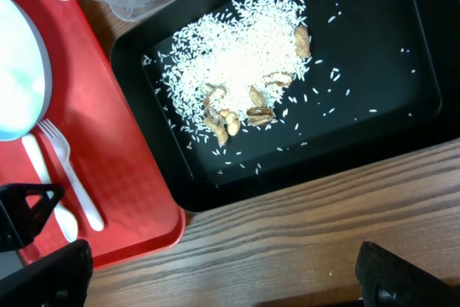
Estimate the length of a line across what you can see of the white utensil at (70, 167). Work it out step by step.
Real span: about 16.0 cm
Edges: (45, 118), (102, 229)
Span in pixels = sqrt((102 - 45)^2 + (229 - 118)^2) = 125 px
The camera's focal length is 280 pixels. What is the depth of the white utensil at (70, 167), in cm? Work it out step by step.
Depth = focal length * real span / span in pixels = 280 * 16.0 / 125 = 35.8 cm
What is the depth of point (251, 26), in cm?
25.2
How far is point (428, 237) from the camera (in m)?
0.268
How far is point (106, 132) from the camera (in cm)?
33.1
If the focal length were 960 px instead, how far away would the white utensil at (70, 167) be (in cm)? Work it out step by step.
Depth = focal length * real span / span in pixels = 960 * 16.0 / 125 = 122.9 cm
